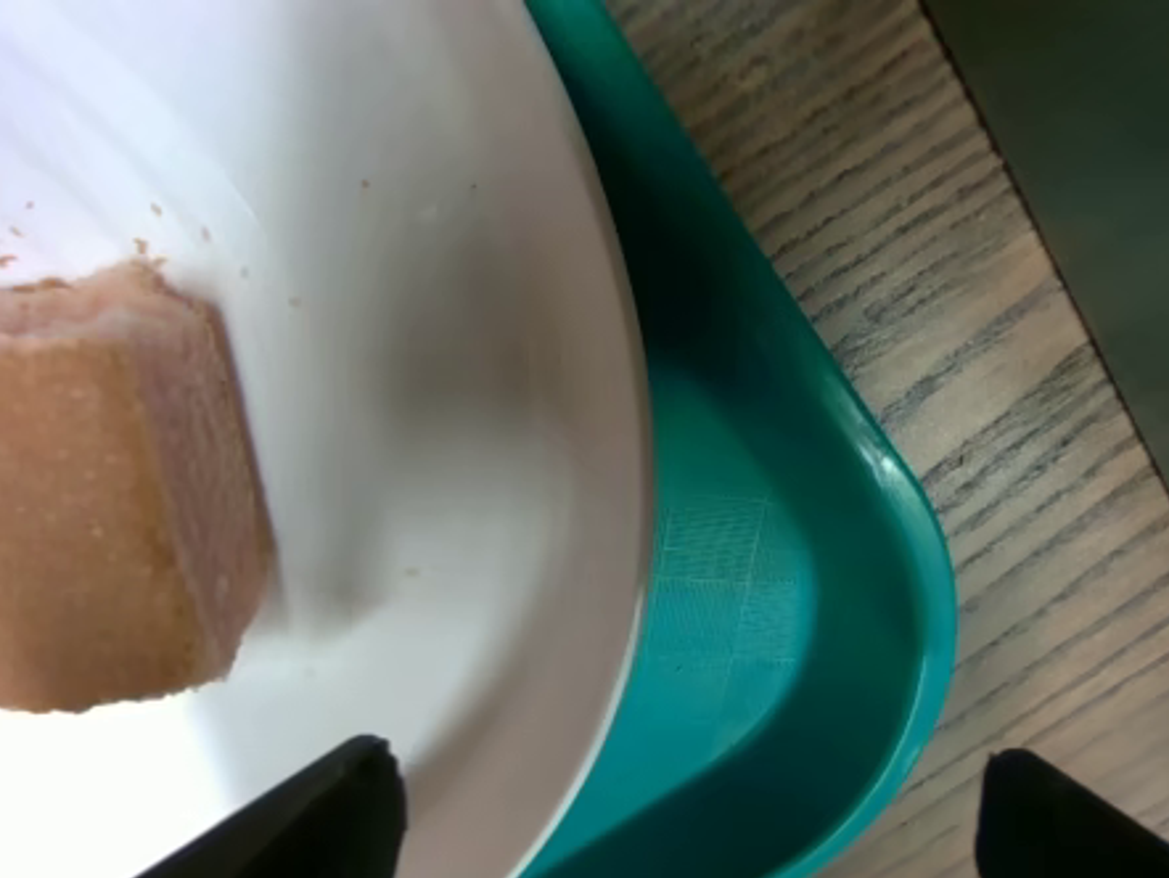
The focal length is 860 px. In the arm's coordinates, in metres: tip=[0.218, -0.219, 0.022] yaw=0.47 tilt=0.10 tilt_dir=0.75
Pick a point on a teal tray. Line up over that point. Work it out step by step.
Teal tray: at (781, 702)
Spot straight below the gripper: (666, 627)
Offset right in the picture ≈ 0.016 m
Offset up in the picture ≈ -0.014 m
Picture right, in the arm's axes = (cos(yaw), sin(yaw)) = (cos(0.47), sin(0.47)) = (0.892, 0.453)
Picture up, in the arm's axes = (-sin(yaw), cos(yaw)) = (-0.453, 0.892)
Move = offset right × picture right + offset up × picture up = 0.016 × (0.892, 0.453) + (-0.014) × (-0.453, 0.892) = (0.021, -0.005) m
New position = tip + move = (0.218, -0.219) + (0.021, -0.005) = (0.239, -0.224) m
Distance to move = √(0.021² + (-0.005)²) = 0.022 m
Lined up before the move (within 0.02 m)? 0.022 ≥ 0.02, so no
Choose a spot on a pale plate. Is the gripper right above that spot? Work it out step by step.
Pale plate: at (329, 149)
Spot straight below the gripper: (666, 627)
Offset right in the picture ≈ -0.035 m
Offset up in the picture ≈ 0.064 m
Picture right, in the arm's axes = (cos(yaw), sin(yaw)) = (cos(0.47), sin(0.47)) = (0.892, 0.453)
Picture up, in the arm's axes = (-sin(yaw), cos(yaw)) = (-0.453, 0.892)
Move = offset right × picture right + offset up × picture up = -0.035 × (0.892, 0.453) + 0.064 × (-0.453, 0.892) = (-0.060, 0.041) m
New position = tip + move = (0.218, -0.219) + (-0.060, 0.041) = (0.158, -0.178) m
Distance to move = √((-0.060)² + 0.041²) = 0.073 m
Lined up (within 0.02 m)? 0.073 ≥ 0.02, so no
